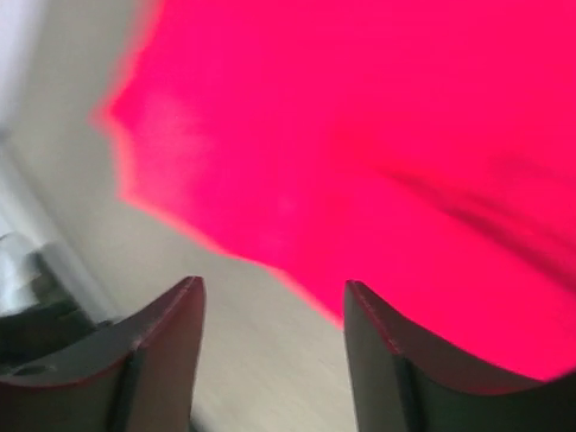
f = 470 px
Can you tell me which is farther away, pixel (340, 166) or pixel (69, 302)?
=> Pixel (69, 302)
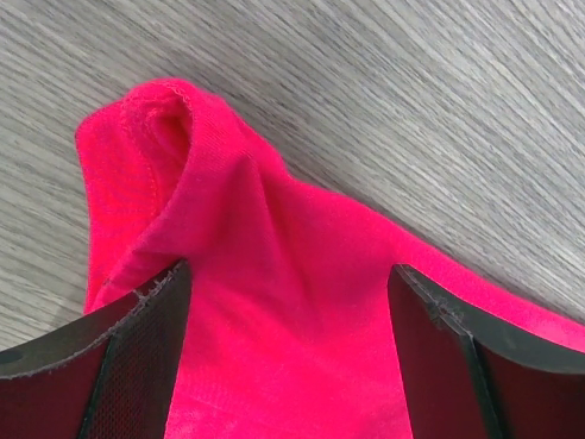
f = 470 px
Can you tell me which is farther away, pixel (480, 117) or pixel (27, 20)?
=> Pixel (480, 117)
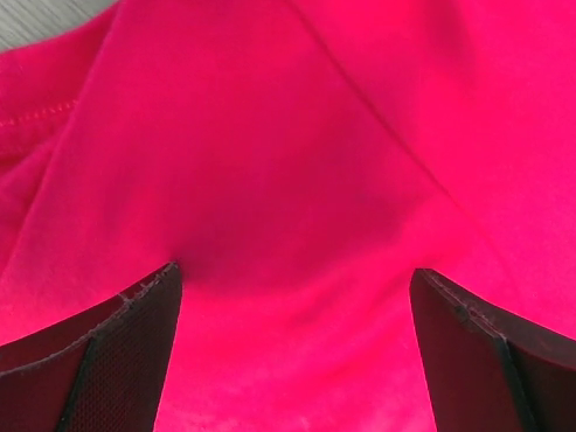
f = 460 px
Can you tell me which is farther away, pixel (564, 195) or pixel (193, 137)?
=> Pixel (564, 195)
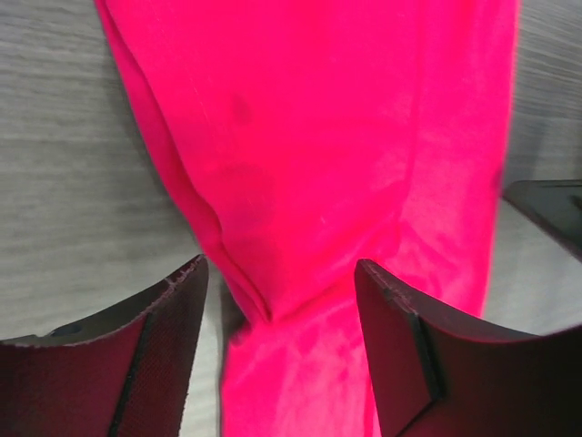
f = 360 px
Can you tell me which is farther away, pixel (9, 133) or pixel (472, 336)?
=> Pixel (9, 133)
